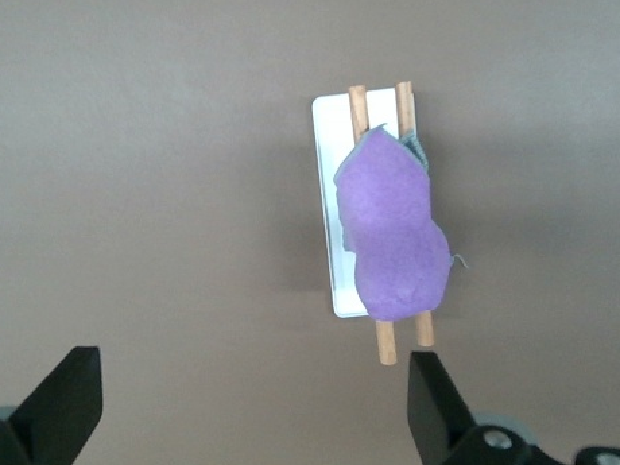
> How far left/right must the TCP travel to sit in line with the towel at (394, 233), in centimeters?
9.8 to the right
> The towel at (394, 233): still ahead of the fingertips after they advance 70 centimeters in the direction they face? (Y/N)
N
